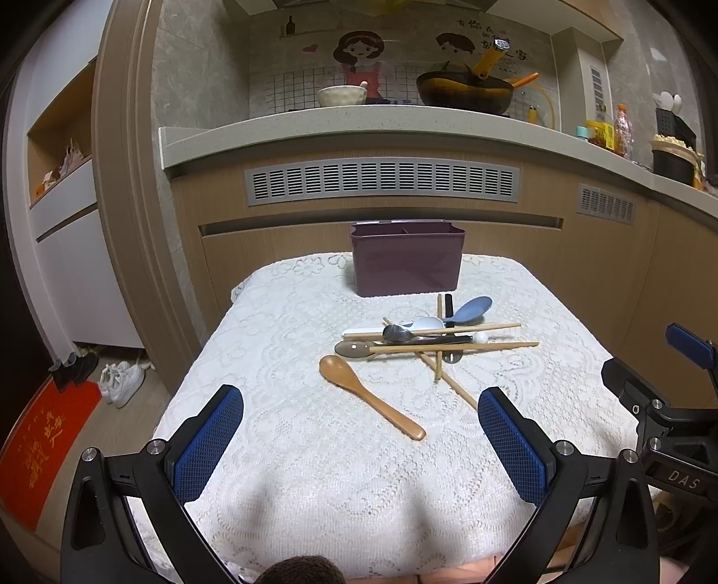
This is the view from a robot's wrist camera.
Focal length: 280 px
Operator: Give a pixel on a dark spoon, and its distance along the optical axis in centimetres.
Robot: (397, 334), 33.0 cm
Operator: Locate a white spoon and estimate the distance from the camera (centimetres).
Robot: (426, 323), 34.9 cm
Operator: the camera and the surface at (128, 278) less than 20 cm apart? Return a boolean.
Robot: False
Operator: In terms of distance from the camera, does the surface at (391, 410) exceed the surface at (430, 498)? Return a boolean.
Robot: True
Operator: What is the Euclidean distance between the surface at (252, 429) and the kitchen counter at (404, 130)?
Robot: 52.4 cm
